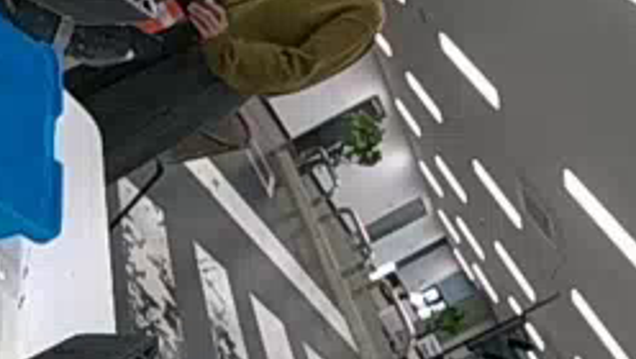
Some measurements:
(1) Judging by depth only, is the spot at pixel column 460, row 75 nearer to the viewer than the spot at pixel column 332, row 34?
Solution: no
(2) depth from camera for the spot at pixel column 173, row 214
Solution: 3.36 m
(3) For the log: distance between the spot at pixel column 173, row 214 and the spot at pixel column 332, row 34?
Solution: 2.02 m
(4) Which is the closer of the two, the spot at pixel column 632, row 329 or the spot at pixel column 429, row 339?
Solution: the spot at pixel column 632, row 329
